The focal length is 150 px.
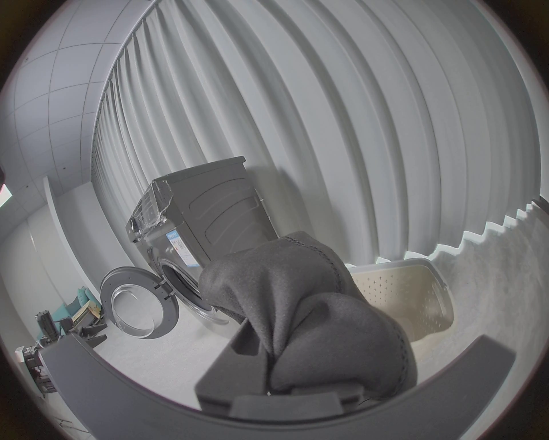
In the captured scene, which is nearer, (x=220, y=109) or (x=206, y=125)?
(x=220, y=109)

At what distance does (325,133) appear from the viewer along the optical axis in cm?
58.4

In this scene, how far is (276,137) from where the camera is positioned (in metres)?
0.642

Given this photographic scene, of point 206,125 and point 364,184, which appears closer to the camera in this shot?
point 364,184

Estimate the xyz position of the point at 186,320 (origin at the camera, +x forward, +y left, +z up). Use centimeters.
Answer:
(99.6, 75.0, -85.4)

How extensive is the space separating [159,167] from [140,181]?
1.342ft

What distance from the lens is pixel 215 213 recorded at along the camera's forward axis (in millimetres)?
429

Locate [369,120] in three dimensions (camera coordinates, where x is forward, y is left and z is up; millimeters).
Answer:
(486, -393, 416)

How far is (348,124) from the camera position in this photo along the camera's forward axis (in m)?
0.543

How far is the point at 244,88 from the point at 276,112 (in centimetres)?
23.7

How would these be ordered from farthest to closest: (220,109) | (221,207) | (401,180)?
(220,109)
(401,180)
(221,207)

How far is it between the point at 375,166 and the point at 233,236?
667 mm

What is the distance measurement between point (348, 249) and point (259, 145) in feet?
2.568

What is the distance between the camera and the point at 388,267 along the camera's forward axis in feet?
1.323

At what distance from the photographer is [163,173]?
39.55 inches

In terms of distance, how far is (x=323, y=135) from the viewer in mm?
598

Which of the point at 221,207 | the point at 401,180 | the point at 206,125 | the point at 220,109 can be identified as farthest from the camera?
the point at 206,125

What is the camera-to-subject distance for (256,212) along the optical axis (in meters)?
0.614

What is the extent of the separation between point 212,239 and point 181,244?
0.087 metres

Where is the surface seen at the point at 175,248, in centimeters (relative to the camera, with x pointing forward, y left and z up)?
(36.1, 27.8, -8.0)

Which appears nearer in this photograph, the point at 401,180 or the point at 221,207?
the point at 221,207

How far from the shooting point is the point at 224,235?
0.438m

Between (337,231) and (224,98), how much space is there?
3.134ft
